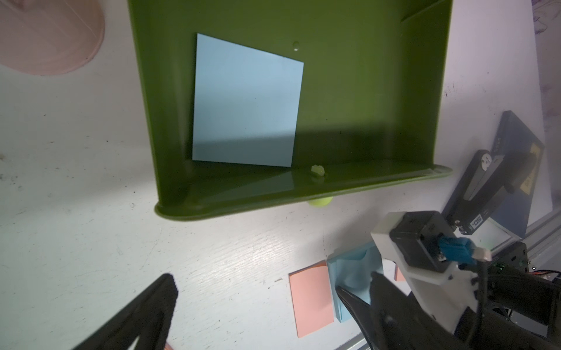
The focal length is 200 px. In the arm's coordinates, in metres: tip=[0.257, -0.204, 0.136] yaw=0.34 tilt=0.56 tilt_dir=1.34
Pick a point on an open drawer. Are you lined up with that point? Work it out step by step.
Open drawer: at (364, 90)
Spot straight below the gripper: (240, 220)
Error right in the image ≈ 0.094 m
Error up in the image ≈ 0.115 m
Image right, in the arm's axes = (cos(yaw), sin(yaw)) = (cos(0.34), sin(0.34)) = (0.943, 0.333)
Image up, in the arm's axes = (-sin(yaw), cos(yaw)) = (-0.333, 0.943)
Move = error right × image right + error up × image up = 0.094 × (0.943, 0.333) + 0.115 × (-0.333, 0.943) = (0.050, 0.140) m
Goal = tip + move = (0.257, -0.204) + (0.050, 0.140) = (0.307, -0.064) m
Distance to move = √(0.050² + 0.140²) = 0.149 m
Lined up (within 0.02 m)? 0.149 ≥ 0.02, so no
